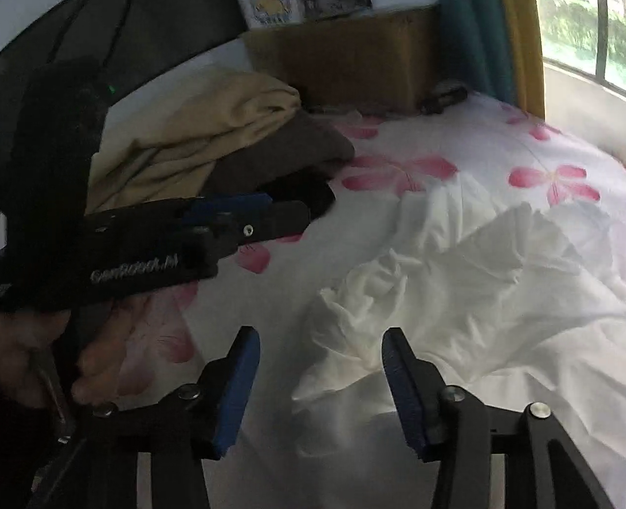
Input: is pixel (283,5) behind the crumpled white garment at pixel (470,287) depth-wise
Answer yes or no.
Output: Yes.
Input: camera to pixel (367,54) distance pls
Round it.
Output: 0.30 meters.
Input: Give me the range from the camera to pixel (536,258). Round it.
Output: 0.16 meters.
Input: Work out how far pixel (493,81) is from the camera's viewpoint. Round it.
Output: 0.31 meters.
Input: Compute the depth of pixel (374,324) in camera coordinates. Round it.
Output: 0.17 meters.
Input: For this image, determine the depth of pixel (194,231). Round it.
Output: 0.10 meters.
Input: How distant is the crumpled white garment at pixel (470,287) from pixel (374,324)? Round it.
Output: 0.06 meters.
